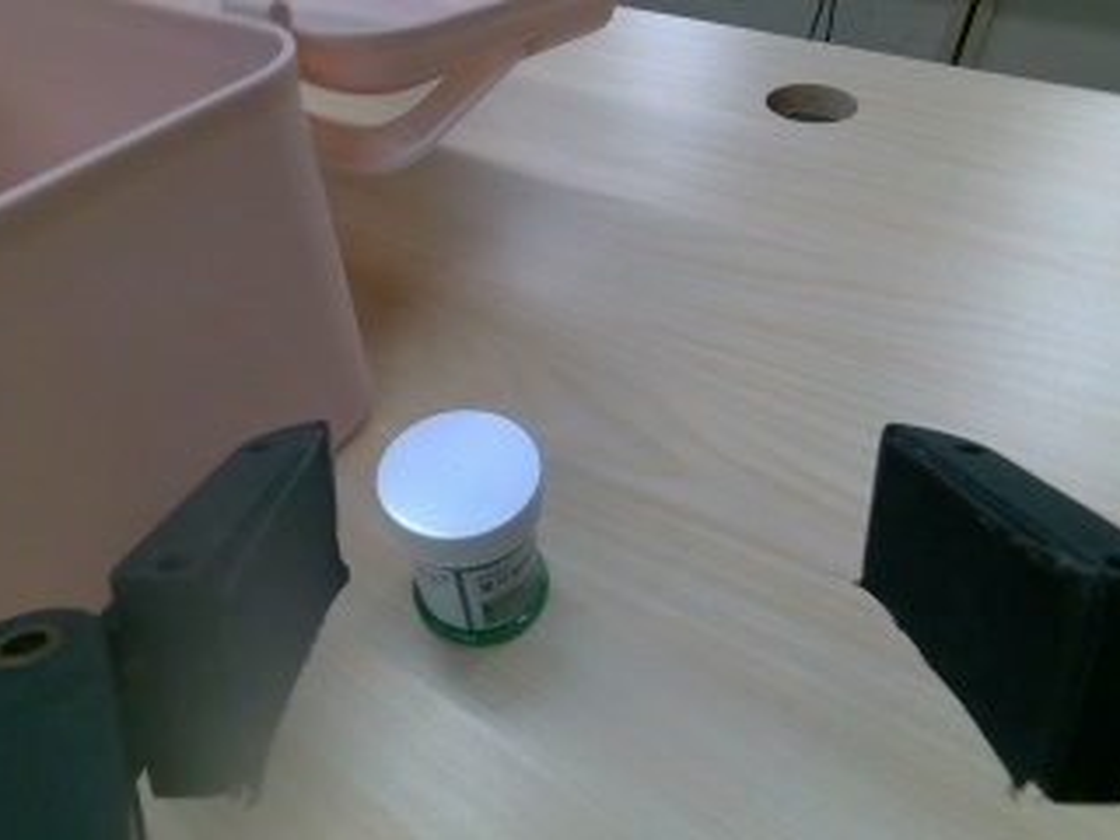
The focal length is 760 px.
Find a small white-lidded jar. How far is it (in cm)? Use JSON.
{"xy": [460, 463], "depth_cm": 18.6}
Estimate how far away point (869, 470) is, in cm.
24.4
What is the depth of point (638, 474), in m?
0.25
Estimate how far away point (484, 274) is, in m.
0.33
